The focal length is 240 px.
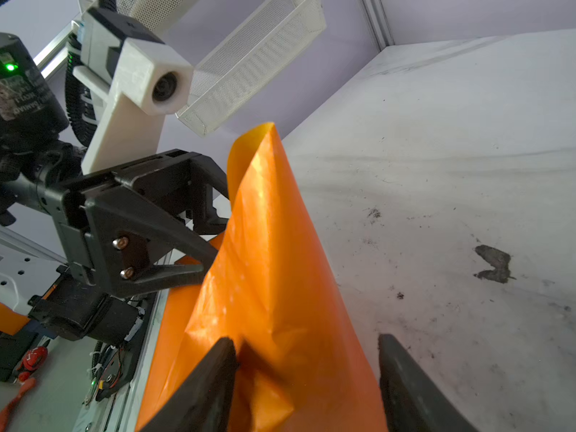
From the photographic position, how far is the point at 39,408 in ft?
1.68

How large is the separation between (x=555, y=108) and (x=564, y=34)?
0.13 meters

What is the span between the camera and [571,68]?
0.23 m

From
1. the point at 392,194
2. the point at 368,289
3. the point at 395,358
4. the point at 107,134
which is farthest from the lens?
the point at 392,194

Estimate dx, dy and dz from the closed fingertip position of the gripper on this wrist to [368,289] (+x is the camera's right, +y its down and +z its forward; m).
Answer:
(0.071, 0.017, 0.132)

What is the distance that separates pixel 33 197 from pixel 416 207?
1.082 feet

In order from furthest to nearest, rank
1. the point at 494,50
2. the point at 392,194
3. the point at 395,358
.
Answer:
the point at 494,50, the point at 392,194, the point at 395,358

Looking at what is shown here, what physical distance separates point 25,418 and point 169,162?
0.68 metres

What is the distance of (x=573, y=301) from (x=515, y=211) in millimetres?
73

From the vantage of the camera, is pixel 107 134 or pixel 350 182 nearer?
pixel 107 134

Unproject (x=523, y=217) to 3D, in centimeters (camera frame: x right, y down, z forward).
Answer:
(18.8, 0.1, 18.2)

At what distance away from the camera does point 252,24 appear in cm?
51.0

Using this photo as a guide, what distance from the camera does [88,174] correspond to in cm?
15.7

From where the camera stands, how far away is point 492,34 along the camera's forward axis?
363 millimetres

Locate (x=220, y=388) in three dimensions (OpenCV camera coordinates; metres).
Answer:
(-0.021, 0.051, 0.079)

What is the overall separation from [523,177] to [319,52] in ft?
1.76

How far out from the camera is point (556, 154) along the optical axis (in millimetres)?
193

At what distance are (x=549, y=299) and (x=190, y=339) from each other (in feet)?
0.70

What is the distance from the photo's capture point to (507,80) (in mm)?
274

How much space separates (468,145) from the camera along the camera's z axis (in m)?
0.25

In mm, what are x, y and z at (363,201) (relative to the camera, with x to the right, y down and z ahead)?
(97, -18, 305)

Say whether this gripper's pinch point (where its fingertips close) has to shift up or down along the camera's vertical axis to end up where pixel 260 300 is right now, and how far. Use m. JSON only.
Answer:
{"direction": "up", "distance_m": 0.023}

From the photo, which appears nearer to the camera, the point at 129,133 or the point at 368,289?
the point at 129,133

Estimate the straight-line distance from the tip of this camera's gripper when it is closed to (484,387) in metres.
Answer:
0.13

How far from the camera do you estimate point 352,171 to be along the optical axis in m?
0.36

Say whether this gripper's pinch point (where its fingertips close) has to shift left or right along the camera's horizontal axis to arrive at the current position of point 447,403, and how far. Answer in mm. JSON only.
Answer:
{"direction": "right", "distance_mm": 35}

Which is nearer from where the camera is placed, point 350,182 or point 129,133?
point 129,133
